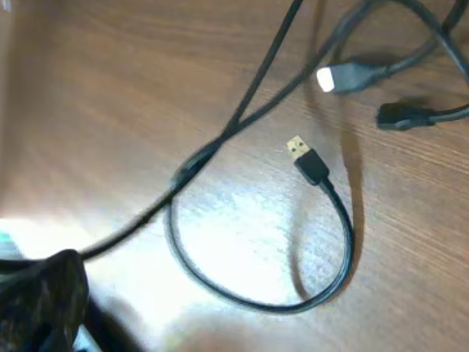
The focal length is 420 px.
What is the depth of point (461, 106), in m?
0.222
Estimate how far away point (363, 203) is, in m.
0.260
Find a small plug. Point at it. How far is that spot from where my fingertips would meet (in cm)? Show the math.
Where the fingertips would meet: at (293, 282), depth ≈ 9.5 cm
Small plug: at (402, 116), depth ≈ 24.3 cm
Forward = object depth − fingertip depth = 24.3 − 9.5 = 14.8 cm
Right of the fingertips ≈ 6.3 cm
Down from the fingertips ≈ -4.2 cm
Distance = √(forward² + right² + down²) = √(14.8² + 6.3² + (-4.2)²) = 16.6 cm
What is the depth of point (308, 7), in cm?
29.4
